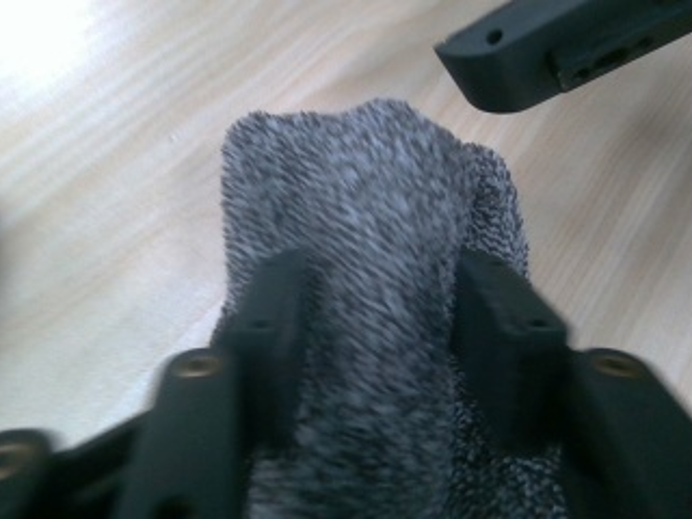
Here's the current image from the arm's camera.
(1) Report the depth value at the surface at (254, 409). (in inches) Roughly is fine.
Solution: The surface at (254, 409) lies at roughly 3 inches from the camera.
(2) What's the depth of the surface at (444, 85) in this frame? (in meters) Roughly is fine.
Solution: The distance between the lens and the surface at (444, 85) is 0.18 meters.
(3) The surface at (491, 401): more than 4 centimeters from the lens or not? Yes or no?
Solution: Yes.
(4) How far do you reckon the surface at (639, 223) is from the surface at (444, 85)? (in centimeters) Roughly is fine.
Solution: The surface at (444, 85) lies at a distance from the surface at (639, 223) of about 9 centimeters.
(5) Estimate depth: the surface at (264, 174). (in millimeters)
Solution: The depth of the surface at (264, 174) is 98 millimeters.
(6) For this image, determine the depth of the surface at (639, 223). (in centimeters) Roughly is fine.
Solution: From where the picture was taken, the surface at (639, 223) is about 17 centimeters away.
